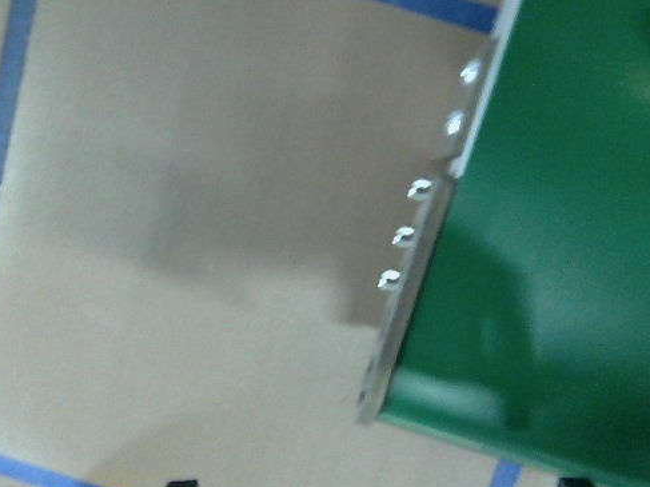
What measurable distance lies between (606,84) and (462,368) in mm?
87

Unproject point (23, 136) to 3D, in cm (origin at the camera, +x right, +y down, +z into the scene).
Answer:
(-12.1, -4.3, 25.1)

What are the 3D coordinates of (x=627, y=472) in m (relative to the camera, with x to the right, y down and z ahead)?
(0.090, 0.068, 0.179)

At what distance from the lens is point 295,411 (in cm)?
25.9

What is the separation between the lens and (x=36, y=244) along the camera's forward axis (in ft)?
0.84

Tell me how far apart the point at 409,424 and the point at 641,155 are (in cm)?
10.1

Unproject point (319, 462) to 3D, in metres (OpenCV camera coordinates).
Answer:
(-0.002, 0.094, 0.261)

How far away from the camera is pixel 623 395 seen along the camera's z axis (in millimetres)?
176

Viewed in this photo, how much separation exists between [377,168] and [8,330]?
0.17 m

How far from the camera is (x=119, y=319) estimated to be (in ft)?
0.85

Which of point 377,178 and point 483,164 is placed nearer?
point 483,164

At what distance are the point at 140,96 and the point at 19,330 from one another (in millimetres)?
112

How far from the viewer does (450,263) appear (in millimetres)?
175

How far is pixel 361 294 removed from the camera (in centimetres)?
25.0

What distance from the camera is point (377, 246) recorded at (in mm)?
246

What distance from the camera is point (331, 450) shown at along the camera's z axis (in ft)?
0.85

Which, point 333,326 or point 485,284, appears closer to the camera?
point 485,284

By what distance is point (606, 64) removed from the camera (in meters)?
0.16

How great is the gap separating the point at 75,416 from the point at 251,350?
84mm

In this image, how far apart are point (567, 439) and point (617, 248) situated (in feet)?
0.19

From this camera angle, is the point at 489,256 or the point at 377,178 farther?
the point at 377,178
